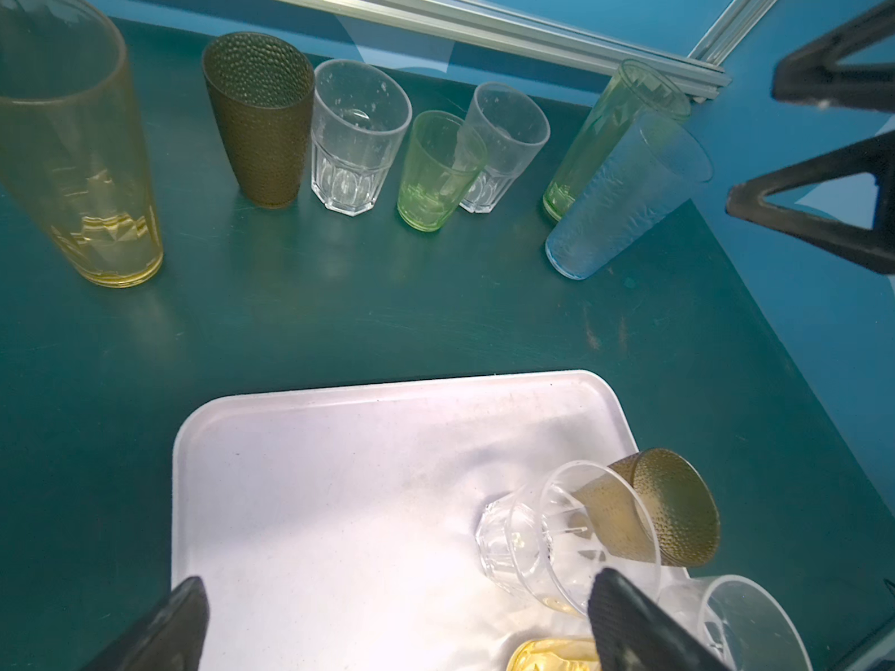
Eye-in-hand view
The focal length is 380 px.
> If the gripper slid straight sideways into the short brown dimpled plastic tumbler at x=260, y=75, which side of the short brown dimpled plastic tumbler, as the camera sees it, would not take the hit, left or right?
Left.
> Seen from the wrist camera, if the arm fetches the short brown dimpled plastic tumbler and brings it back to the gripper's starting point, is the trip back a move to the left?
No.
